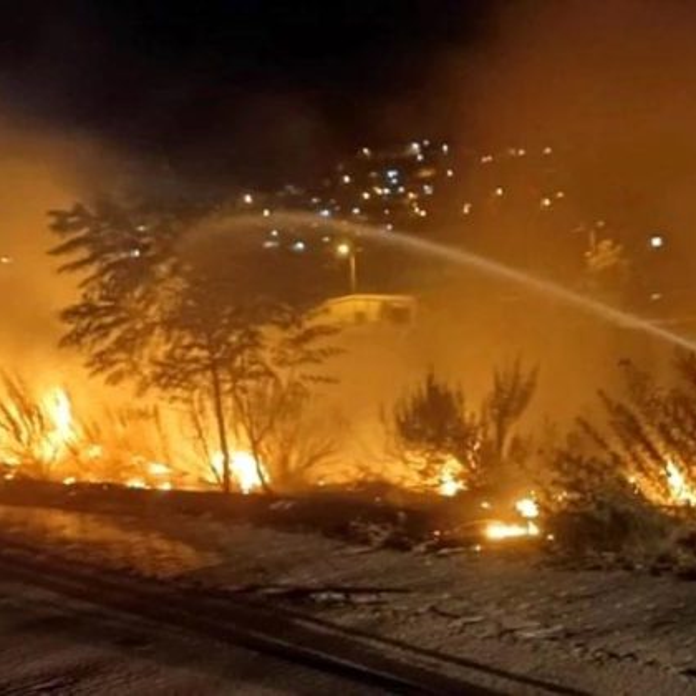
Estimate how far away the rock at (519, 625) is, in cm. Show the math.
Edge pixels: (498, 618), (539, 624)
True size ~ 19.0 cm
Apparent size = sqrt((539 - 498)**2 + (624 - 618)**2) = 41 px
Focal length ~ 1180 px
Depth = focal length * true size / apparent size = 1180 * 19.0 / 41 = 546.8 cm
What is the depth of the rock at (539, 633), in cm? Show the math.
Edge pixels: (515, 634), (564, 630)
True size ~ 21.5 cm
Apparent size = sqrt((564 - 515)**2 + (634 - 630)**2) = 49 px
Depth = focal length * true size / apparent size = 1180 * 21.5 / 49 = 517.8 cm
